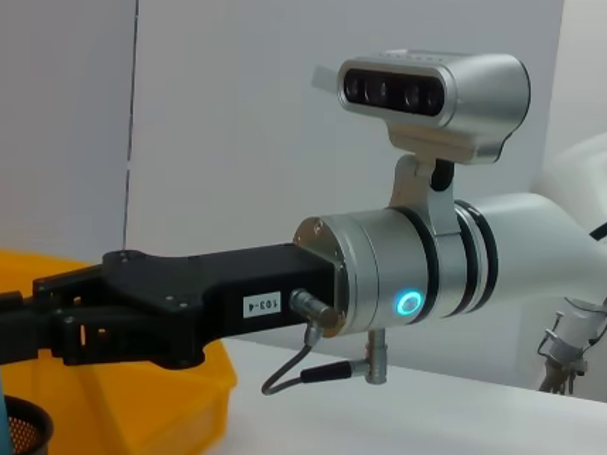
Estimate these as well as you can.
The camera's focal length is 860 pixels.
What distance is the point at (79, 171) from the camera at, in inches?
roughly 30.9 inches
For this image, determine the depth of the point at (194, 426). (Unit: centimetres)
roughly 49.7 centimetres
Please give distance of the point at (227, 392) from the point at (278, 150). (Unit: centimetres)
roughly 34.6 centimetres
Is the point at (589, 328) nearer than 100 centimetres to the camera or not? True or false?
false
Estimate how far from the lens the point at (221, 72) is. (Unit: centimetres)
roughly 83.6 centimetres
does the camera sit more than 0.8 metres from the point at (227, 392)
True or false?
false
